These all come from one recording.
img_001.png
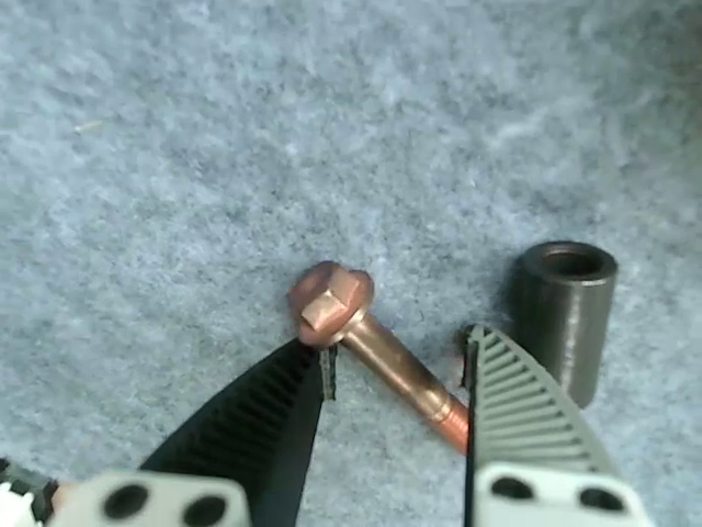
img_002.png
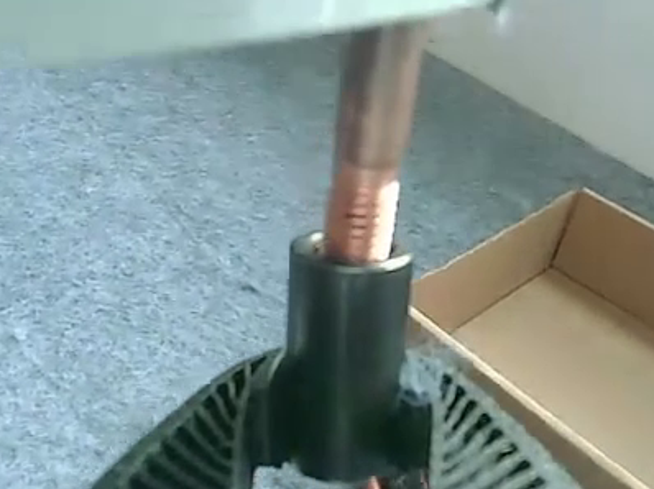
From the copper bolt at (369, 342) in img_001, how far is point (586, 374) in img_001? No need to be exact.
2 inches.
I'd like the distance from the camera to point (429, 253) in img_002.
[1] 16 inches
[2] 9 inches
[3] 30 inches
1
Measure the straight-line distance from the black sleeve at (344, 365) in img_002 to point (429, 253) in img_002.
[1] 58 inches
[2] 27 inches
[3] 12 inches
3
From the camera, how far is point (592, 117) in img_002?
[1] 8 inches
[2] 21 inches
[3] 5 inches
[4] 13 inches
2
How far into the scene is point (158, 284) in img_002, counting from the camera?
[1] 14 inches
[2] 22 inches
1
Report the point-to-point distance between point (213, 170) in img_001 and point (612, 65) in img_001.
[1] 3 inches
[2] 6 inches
1
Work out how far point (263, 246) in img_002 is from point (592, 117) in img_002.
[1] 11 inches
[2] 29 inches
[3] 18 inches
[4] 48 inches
1
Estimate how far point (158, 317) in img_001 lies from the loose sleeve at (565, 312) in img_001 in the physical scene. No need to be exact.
4 inches.
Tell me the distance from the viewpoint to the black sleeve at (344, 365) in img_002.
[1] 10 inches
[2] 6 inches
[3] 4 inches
3
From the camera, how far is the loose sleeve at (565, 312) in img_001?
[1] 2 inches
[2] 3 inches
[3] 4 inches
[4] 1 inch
3
